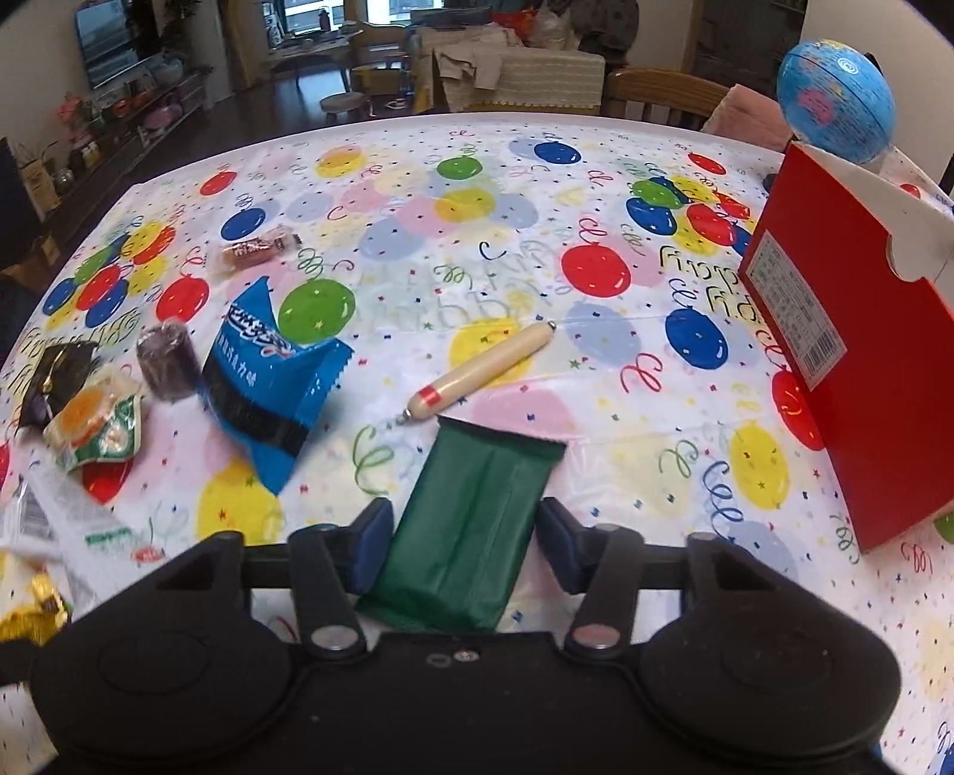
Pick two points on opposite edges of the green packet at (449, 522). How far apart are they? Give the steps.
Physical size ≈ 4.1 cm
Edges: (407, 504), (524, 554)
Apparent size = √((524 − 407)² + (554 − 504)²) = 127 px
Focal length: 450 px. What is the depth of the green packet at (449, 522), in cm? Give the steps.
Depth = focal length × physical size ÷ apparent size = 450 × 4.1 ÷ 127 = 14.5 cm
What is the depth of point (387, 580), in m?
0.127
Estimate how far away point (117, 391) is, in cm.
16.6
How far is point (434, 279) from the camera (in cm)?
24.2
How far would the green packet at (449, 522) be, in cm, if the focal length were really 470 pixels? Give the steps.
Depth = focal length × physical size ÷ apparent size = 470 × 4.1 ÷ 127 = 15.2 cm
